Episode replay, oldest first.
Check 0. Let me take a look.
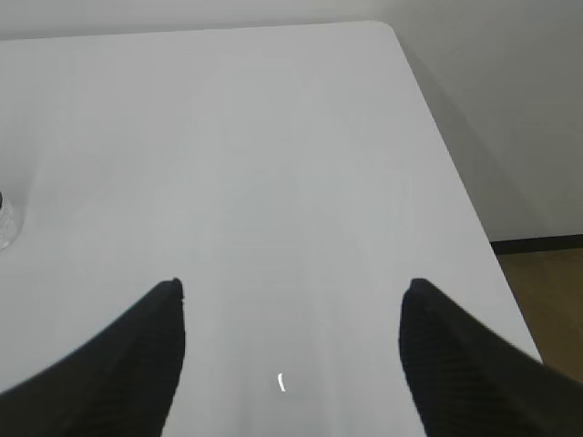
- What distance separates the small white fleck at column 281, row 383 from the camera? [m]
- 0.320 metres
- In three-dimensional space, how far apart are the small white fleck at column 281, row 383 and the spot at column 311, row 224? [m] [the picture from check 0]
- 0.143 metres
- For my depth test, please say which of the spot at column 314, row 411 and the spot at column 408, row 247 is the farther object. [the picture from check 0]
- the spot at column 408, row 247
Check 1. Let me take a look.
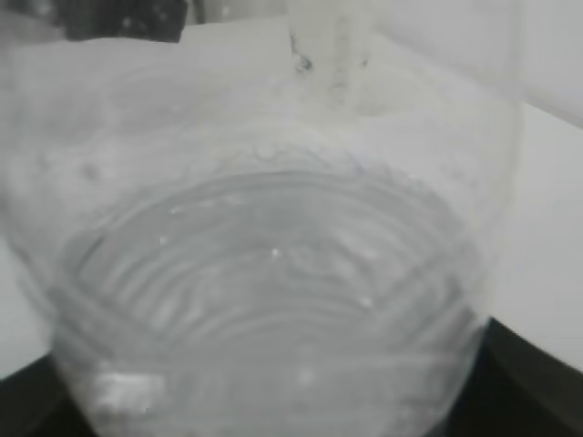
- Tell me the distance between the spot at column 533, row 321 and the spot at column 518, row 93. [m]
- 0.291 metres
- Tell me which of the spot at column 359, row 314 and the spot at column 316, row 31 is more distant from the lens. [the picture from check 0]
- the spot at column 316, row 31
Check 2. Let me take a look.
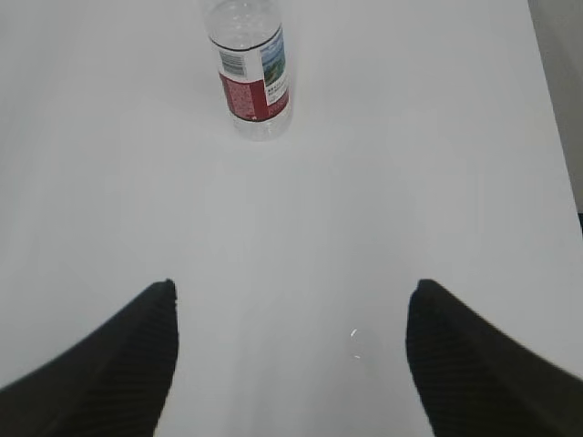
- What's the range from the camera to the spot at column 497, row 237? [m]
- 0.396 metres
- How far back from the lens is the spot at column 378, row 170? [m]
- 0.435 metres
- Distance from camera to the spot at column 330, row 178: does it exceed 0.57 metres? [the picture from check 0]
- nope
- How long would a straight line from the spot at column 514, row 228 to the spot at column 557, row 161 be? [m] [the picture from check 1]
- 0.101 metres
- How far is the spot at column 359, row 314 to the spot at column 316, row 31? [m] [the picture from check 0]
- 0.407 metres
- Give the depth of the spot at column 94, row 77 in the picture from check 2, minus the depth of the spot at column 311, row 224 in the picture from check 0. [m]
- 0.102 metres
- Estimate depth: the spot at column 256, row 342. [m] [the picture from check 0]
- 0.337 metres
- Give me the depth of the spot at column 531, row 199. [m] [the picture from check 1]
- 0.299 metres
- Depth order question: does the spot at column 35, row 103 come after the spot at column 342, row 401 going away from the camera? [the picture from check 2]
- yep
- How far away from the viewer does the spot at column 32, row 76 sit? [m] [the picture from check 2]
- 0.516 metres
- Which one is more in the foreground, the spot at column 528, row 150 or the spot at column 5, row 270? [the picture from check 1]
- the spot at column 5, row 270
